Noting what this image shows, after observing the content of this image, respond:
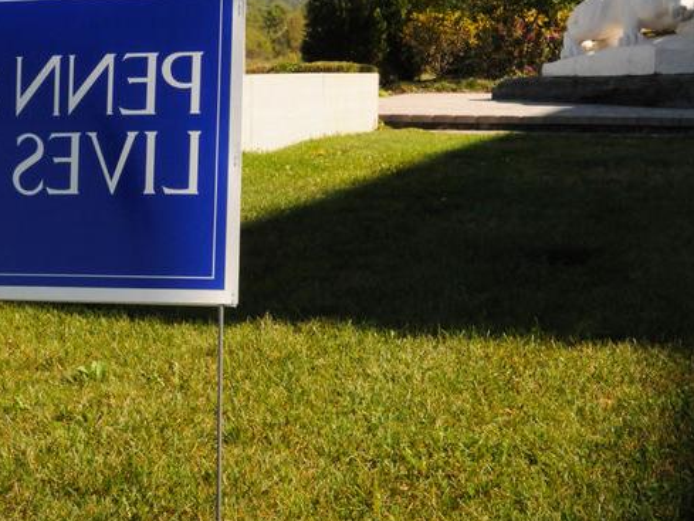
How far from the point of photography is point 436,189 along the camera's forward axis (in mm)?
7405

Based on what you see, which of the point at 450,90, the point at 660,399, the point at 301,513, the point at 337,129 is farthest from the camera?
the point at 450,90

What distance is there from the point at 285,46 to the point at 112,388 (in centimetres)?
6647

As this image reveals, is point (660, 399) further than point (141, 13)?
Yes

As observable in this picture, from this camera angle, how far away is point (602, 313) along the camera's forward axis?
13.6 feet

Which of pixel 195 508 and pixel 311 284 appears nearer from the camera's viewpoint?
pixel 195 508

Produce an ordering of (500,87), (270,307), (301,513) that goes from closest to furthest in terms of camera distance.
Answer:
(301,513), (270,307), (500,87)

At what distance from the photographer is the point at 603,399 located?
320cm

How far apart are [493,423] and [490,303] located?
1353 millimetres

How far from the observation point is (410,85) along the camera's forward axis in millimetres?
26724

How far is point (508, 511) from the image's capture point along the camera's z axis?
2.48m

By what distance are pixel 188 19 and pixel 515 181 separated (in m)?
6.19

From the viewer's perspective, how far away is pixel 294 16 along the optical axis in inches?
2750

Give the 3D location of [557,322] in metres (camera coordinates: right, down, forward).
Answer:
(0.91, 0.27, 4.02)

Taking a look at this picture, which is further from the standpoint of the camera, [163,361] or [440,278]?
[440,278]

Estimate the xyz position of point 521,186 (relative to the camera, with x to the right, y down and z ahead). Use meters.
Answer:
(1.43, -0.61, 7.56)

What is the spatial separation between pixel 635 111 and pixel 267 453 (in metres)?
12.7

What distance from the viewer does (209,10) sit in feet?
6.23

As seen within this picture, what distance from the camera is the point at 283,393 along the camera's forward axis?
3216 mm

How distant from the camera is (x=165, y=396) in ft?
10.5

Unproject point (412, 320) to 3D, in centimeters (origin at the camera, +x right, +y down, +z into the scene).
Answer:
(28, 26, 401)

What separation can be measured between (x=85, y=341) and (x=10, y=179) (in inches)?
73.0

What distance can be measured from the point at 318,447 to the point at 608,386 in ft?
3.67
